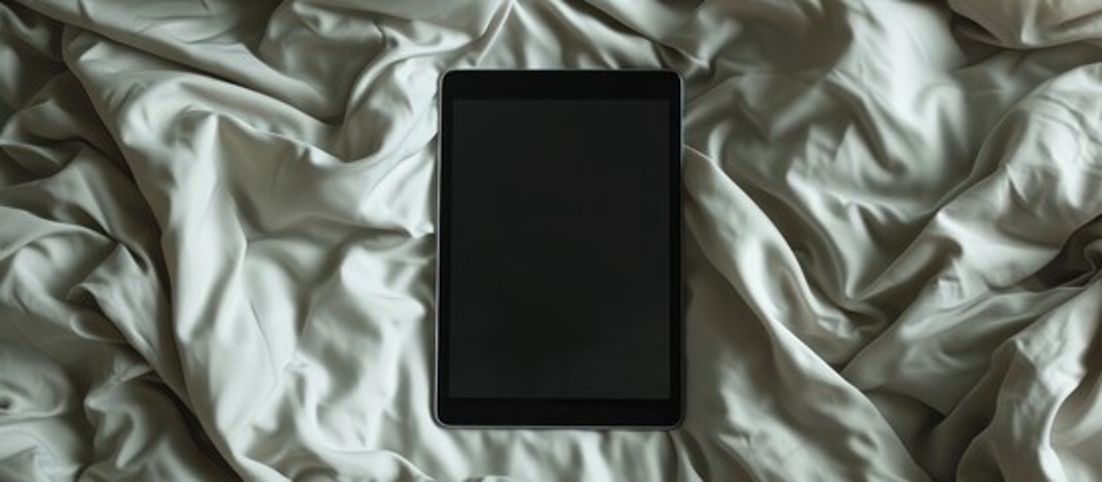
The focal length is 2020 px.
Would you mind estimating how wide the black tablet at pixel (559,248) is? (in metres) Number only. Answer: 0.17
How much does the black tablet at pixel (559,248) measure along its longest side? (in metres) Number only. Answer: 0.24
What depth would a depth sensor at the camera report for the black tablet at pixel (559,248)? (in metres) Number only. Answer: 1.40
